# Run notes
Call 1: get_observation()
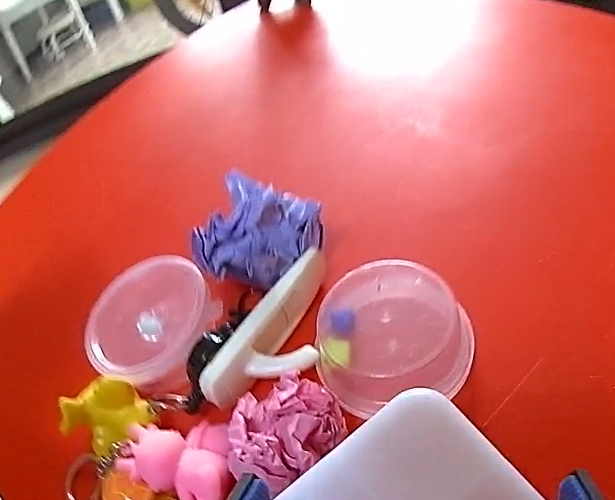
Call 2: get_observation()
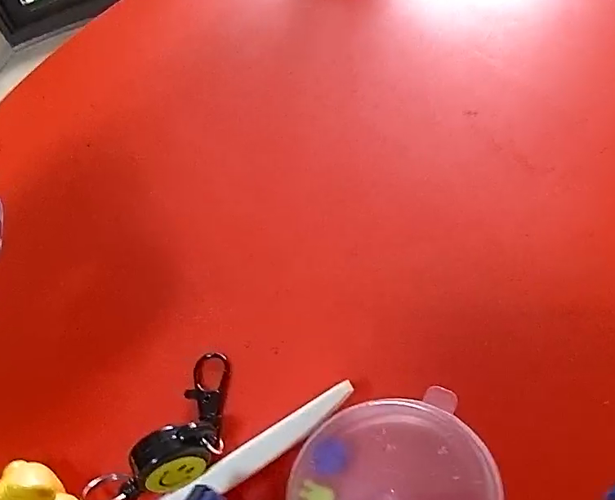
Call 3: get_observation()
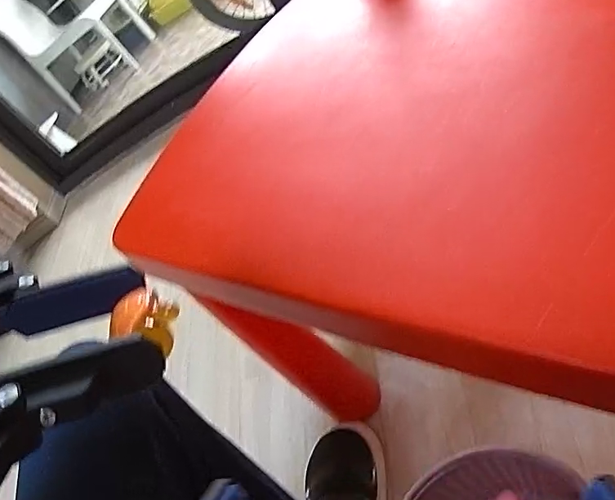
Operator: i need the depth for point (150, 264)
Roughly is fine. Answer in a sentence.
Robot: It's 0.39 metres away.
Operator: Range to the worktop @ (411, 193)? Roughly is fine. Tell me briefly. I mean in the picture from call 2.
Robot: Looks like 0.18 metres.
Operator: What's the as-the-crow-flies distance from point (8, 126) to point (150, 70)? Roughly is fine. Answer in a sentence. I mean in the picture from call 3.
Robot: It's about 0.86 metres.
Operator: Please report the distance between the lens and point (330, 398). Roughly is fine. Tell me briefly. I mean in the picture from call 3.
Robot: Looks like 0.67 metres.
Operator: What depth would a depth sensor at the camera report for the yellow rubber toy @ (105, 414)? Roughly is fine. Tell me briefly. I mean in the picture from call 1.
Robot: About 0.18 metres.
